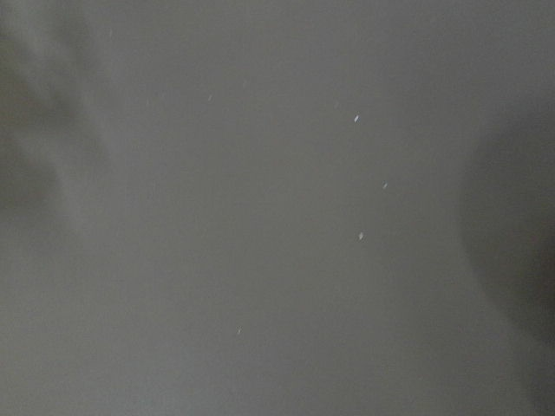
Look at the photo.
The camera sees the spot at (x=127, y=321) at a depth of 34.4 cm.
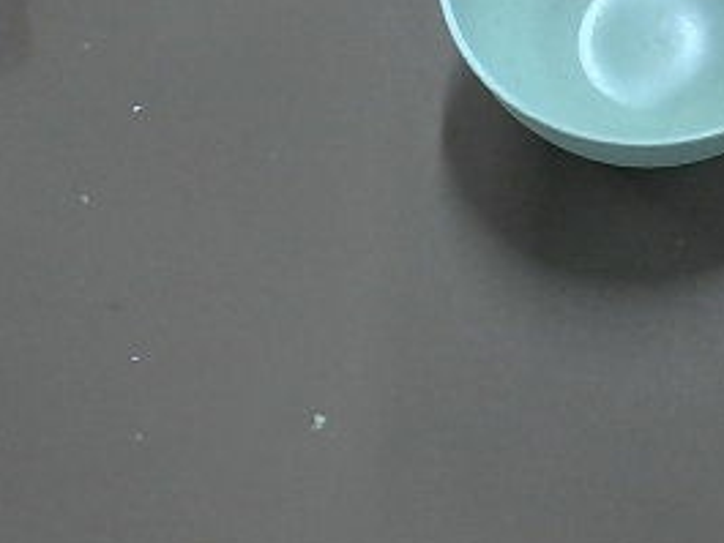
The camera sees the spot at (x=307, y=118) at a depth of 46.6 cm.
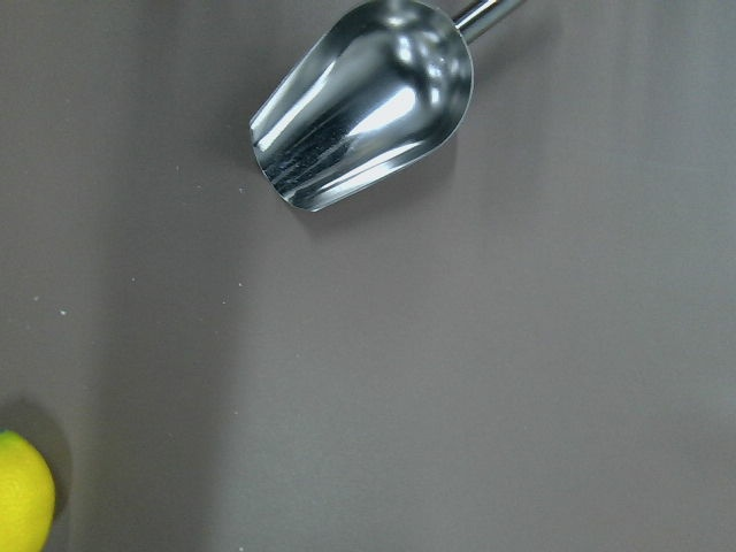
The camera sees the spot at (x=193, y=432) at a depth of 36.0 cm.
